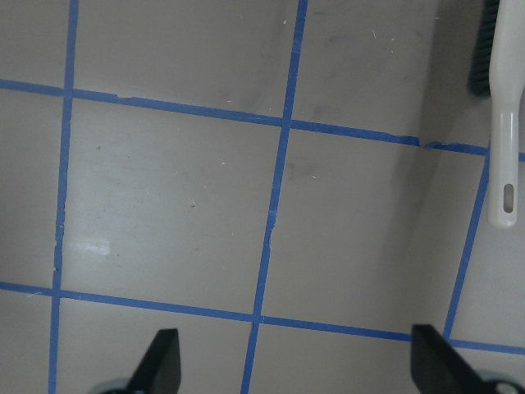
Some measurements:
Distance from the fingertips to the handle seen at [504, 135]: 32.0 cm.
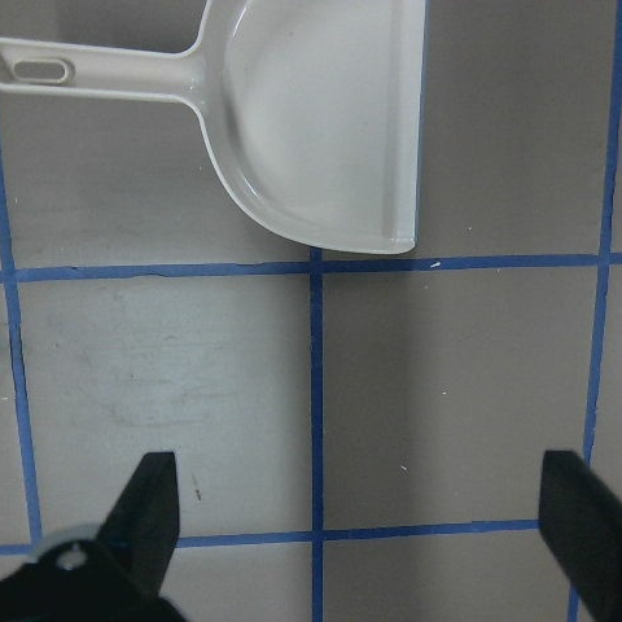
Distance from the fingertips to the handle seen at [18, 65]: 33.0 cm.
